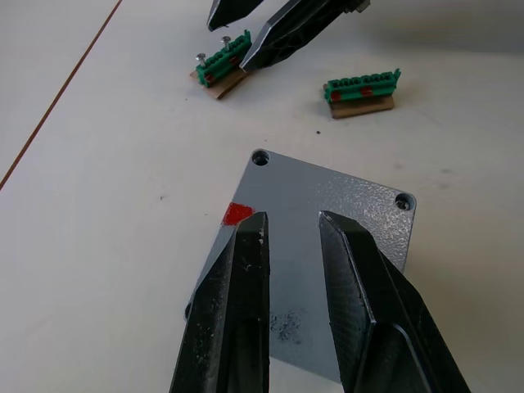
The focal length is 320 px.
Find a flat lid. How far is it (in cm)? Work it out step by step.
Position in the image: (328, 185)
Opposite edges: (280, 359), (337, 171)
Size in pixels = √((337 − 280)² + (359 − 171)²) = 196 px
True size ≈ 7.6 cm
Distance from the camera = focal length × true size / size in pixels = 320 × 7.6 / 196 = 12.4 cm
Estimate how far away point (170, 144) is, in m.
0.212
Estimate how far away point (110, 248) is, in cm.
18.1
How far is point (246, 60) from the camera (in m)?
0.207
